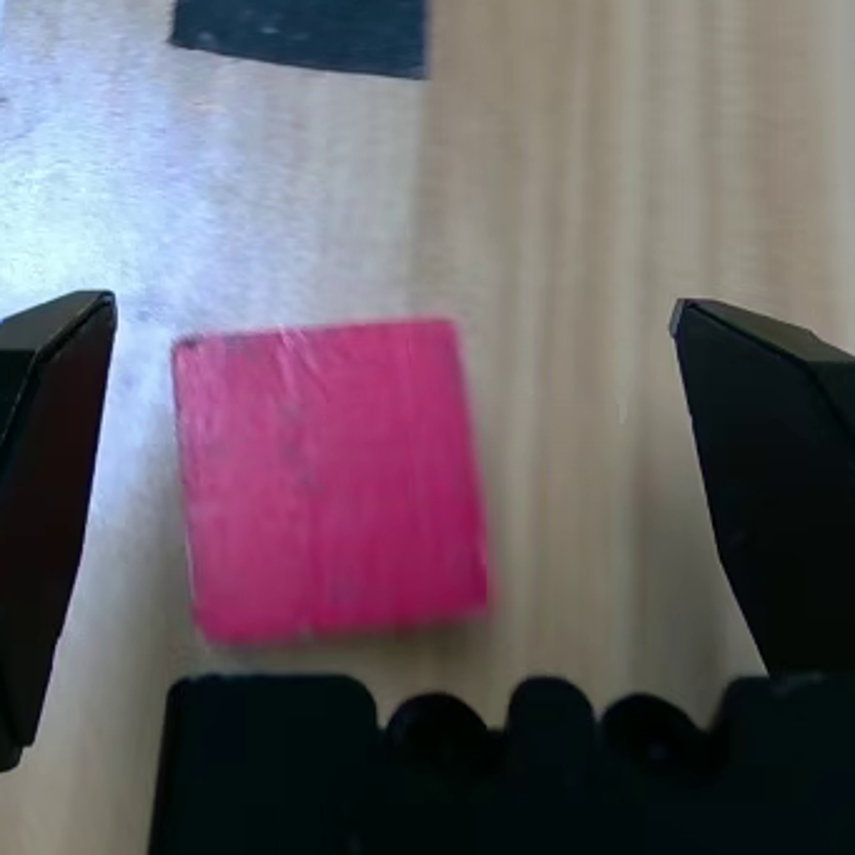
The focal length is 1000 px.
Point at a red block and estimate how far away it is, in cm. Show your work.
Position in the image: (329, 460)
Endpoints: (318, 329), (343, 629)
Span in the image = √((343 - 318)² + (629 - 329)²) = 301 px
Physical span ≈ 3.9 cm
Distance = focal length · physical span / span in the image = 1000 · 3.9 / 301 = 13.0 cm
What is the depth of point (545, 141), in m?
0.186
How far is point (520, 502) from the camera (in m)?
0.169
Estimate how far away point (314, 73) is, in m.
0.186
